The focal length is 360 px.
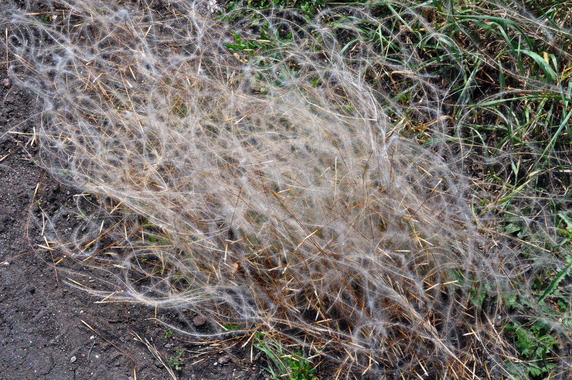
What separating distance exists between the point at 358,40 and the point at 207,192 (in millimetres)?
1414

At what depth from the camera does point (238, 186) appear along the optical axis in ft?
6.91

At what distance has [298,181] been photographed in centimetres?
208

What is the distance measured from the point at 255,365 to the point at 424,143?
169 cm

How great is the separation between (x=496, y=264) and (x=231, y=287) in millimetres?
1555

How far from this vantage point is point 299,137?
2.18 m

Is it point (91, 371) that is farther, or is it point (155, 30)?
point (155, 30)

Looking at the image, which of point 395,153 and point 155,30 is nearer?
point 395,153

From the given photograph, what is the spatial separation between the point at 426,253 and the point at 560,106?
4.20 ft

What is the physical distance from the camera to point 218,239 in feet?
6.99

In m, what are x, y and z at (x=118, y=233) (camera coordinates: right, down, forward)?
(-1.04, 0.27, 2.23)

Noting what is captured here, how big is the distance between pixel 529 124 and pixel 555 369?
143 cm

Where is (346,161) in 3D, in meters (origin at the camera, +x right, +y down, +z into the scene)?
(0.36, -0.17, 2.12)

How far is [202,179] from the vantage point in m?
2.13

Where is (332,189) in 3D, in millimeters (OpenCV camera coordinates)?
(268, -4, 2078)

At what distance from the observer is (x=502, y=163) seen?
7.45 ft

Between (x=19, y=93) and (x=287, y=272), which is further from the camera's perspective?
(x=19, y=93)

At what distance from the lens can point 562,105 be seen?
2.23 m

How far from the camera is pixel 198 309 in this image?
212 centimetres

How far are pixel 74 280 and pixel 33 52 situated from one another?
1.60 m

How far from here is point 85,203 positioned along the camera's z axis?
2299mm
